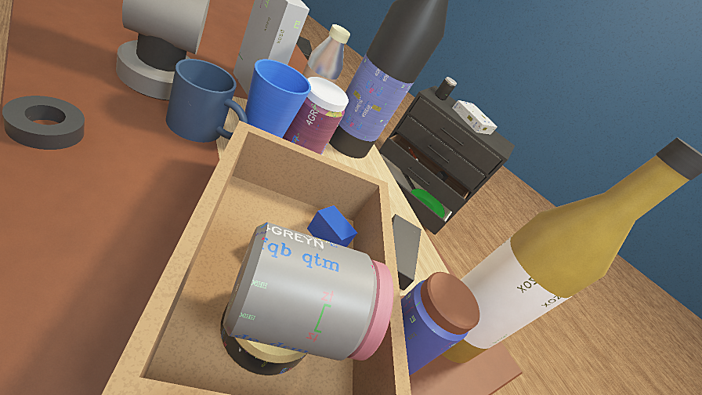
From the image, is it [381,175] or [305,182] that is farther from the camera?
[381,175]

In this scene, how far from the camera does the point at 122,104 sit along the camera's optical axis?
45.3 cm

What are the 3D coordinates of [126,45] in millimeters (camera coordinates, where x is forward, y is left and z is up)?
(482, 303, 205)

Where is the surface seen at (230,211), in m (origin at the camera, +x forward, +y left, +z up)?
(0.411, 0.138, -0.016)

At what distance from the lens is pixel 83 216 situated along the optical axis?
32.9 centimetres

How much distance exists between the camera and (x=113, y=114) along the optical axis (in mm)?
434

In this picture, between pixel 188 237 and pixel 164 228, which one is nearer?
pixel 188 237

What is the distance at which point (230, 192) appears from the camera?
431mm

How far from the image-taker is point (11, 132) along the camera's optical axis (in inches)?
13.55

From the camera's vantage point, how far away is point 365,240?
43.5 centimetres

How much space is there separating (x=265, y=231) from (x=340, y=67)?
0.38 meters

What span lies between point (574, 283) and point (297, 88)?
0.40m

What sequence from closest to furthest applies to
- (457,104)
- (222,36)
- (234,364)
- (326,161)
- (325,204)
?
(234,364)
(326,161)
(325,204)
(222,36)
(457,104)

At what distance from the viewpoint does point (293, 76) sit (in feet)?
1.61

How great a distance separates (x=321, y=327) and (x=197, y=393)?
8.3cm

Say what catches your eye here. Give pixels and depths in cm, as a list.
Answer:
- jar (317,116): 50.2 cm
- cup (273,100): 44.3 cm

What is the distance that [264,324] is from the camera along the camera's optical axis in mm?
238

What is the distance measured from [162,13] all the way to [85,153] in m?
0.19
